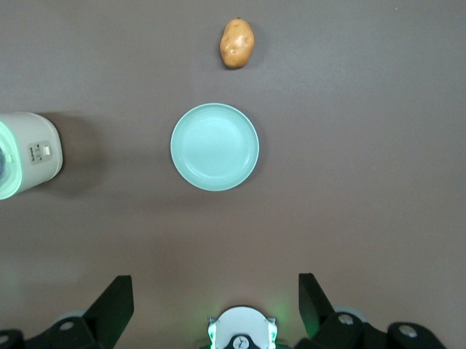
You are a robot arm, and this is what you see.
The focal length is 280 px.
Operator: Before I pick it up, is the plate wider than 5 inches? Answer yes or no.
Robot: Yes.
